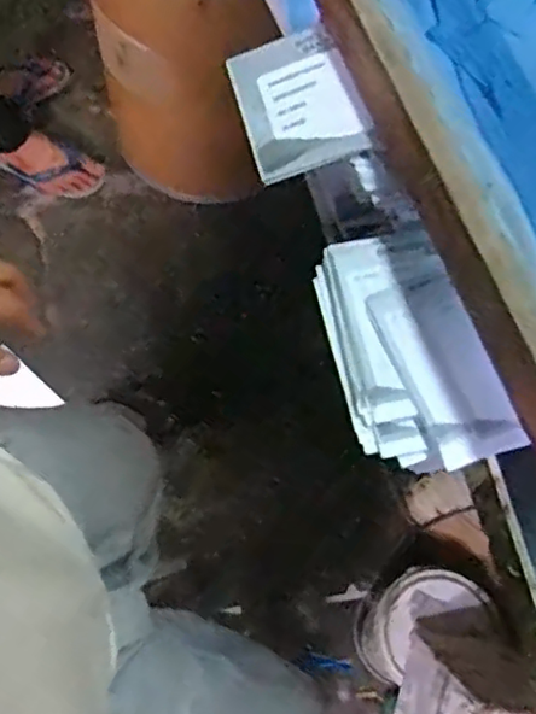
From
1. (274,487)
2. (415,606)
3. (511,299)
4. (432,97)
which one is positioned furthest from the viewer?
(274,487)

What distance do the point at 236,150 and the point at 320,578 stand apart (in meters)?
0.729

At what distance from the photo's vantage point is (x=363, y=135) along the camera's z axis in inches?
19.02

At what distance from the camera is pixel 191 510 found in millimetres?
1246

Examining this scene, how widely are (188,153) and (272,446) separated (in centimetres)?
52.5

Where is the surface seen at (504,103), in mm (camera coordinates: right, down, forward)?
(135, -145, 443)

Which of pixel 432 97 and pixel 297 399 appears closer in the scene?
pixel 432 97

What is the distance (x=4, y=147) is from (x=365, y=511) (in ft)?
2.977

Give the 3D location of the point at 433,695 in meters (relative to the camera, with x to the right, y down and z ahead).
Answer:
(0.199, 0.407, 0.891)

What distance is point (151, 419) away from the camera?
1.261 m

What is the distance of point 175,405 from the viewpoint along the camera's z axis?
1264 mm

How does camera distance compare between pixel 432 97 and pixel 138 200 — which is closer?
pixel 432 97

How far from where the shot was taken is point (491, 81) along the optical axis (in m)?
0.449

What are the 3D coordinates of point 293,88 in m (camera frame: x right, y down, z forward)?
(0.017, -0.178, 0.507)

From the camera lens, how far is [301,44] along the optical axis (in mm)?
519

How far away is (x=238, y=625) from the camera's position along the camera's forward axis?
1185 millimetres

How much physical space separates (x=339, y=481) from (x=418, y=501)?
0.429ft

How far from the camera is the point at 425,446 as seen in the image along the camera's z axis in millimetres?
456

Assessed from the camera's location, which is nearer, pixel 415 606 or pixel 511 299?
pixel 511 299

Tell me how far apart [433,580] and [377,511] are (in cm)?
19.2

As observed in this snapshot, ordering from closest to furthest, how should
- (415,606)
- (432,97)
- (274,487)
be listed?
(432,97)
(415,606)
(274,487)

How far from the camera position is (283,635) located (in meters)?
1.191

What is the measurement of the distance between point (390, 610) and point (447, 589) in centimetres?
8.3
